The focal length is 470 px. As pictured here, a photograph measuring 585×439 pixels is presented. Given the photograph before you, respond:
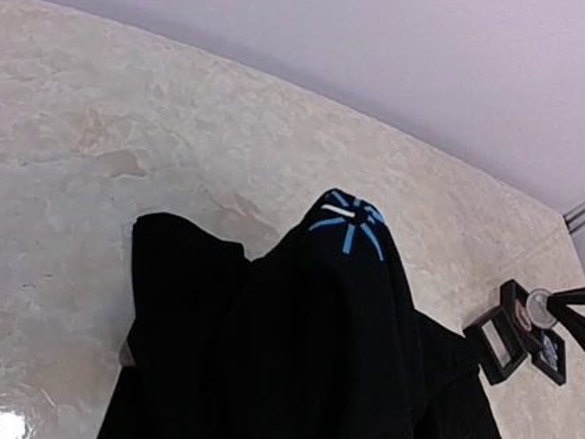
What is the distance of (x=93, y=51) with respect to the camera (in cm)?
42.3

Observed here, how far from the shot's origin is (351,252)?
0.218 meters

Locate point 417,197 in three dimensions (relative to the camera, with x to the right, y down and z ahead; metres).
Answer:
(0.151, -0.027, 0.571)

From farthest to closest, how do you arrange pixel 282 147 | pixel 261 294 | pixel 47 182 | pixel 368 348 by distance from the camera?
pixel 282 147 → pixel 47 182 → pixel 261 294 → pixel 368 348

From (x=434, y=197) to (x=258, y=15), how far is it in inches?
11.86

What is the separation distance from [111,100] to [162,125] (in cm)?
5.2

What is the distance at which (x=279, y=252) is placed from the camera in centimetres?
26.0

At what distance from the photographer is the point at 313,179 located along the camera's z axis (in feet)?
1.587

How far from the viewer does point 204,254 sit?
342 millimetres

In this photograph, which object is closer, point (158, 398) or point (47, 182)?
point (158, 398)

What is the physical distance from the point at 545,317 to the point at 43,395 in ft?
1.502

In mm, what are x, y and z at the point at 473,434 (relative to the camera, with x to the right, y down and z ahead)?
(176, 199, 409)

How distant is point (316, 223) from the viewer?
0.226 m

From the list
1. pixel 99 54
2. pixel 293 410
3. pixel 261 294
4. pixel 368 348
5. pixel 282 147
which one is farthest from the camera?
pixel 282 147

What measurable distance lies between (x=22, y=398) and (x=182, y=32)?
41.2 cm

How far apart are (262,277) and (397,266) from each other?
2.92 inches

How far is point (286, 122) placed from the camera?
51.1cm

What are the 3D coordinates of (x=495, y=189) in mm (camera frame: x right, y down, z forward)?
(314, -48, 708)

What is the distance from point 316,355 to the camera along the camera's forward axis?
22.1 centimetres

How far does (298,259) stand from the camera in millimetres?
224

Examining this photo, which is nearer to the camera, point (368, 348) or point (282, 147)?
point (368, 348)

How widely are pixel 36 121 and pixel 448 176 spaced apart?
51.2 centimetres
